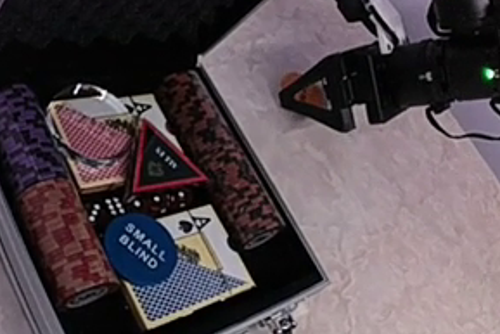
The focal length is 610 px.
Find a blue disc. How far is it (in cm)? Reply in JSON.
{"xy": [141, 250], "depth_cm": 36.4}
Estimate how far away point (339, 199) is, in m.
0.540
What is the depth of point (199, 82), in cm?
46.6
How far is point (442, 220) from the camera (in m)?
0.612
